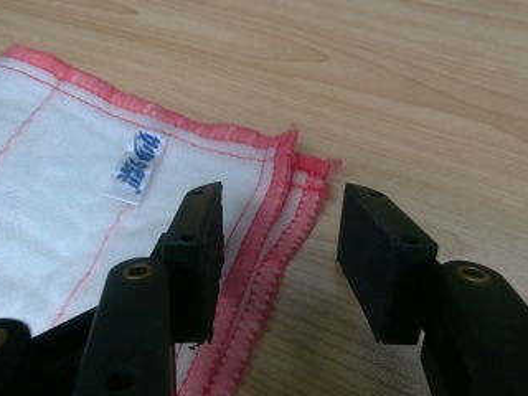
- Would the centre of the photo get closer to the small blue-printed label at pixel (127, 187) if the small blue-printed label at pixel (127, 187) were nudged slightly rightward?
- Yes
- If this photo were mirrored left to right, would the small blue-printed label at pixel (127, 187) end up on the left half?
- No
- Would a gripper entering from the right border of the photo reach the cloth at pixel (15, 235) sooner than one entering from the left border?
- No
